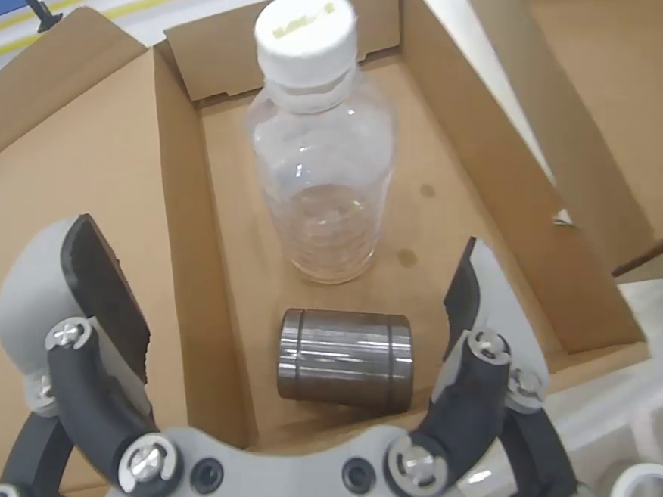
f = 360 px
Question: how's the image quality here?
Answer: Bright, slightly soft and grainy.

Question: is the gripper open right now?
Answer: Yes, its two fingers are spread well apart.

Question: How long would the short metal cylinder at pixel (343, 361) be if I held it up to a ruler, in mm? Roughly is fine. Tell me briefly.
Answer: Around 69 mm, longest side.

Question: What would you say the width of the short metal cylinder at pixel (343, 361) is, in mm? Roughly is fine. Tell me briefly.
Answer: Best guess: 49 mm.

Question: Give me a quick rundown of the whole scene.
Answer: A two-fingered gripper is held open over an open cardboard box. Inside the box are a clear bottle with a white cap and a shiny grey metal cylinder lying on its side. More cardboard is visible to the left and right.

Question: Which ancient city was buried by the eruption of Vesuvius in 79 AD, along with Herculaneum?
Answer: Pompeii was buried by that eruption.

